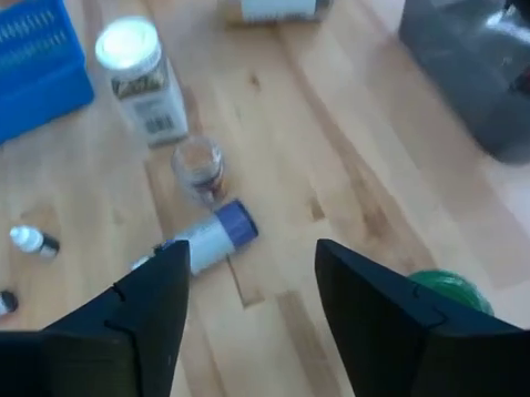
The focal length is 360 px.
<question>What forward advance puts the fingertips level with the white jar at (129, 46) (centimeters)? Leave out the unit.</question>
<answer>17.2</answer>
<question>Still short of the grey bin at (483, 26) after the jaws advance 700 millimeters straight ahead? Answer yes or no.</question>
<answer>No.</answer>
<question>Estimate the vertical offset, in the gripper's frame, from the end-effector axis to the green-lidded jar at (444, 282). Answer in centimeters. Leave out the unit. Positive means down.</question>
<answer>3.8</answer>
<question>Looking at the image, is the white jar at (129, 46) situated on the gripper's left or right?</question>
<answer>left</answer>
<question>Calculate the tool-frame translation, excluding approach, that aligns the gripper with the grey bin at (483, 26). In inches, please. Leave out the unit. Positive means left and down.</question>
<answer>-9.4, -3.6</answer>
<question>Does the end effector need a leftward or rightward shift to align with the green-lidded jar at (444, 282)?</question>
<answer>right</answer>
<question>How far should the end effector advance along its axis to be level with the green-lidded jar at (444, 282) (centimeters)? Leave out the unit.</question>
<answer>4.6</answer>
